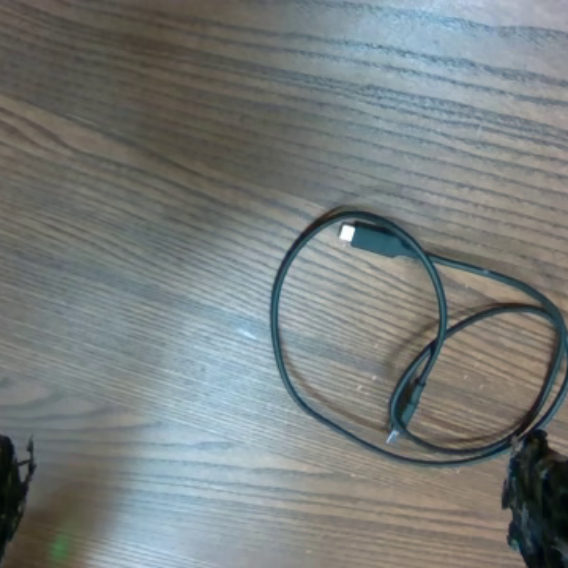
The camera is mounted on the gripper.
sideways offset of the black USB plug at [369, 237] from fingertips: 5.0 cm to the right
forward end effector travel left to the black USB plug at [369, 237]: 17.1 cm
